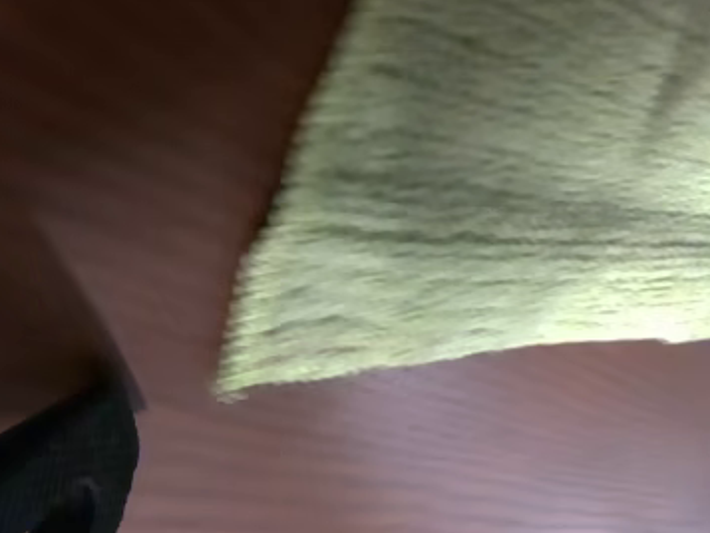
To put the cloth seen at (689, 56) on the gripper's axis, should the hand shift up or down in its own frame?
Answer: Up
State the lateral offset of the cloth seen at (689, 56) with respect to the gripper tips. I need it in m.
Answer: 0.056 m to the right
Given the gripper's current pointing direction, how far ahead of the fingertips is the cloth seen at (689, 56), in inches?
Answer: Approx. 2.2 in
